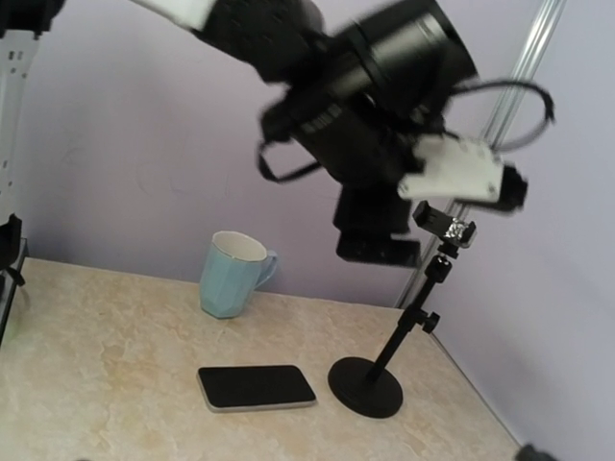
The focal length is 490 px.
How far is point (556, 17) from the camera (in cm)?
78.4
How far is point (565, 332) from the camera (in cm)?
68.1
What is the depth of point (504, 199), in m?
0.34
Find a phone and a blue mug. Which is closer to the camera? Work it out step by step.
Phone: pixel (233, 389), depth ≈ 57.5 cm
Blue mug: pixel (240, 264), depth ≈ 65.9 cm
Compare the depths: 57.5 < 65.9
Closer to the camera: phone
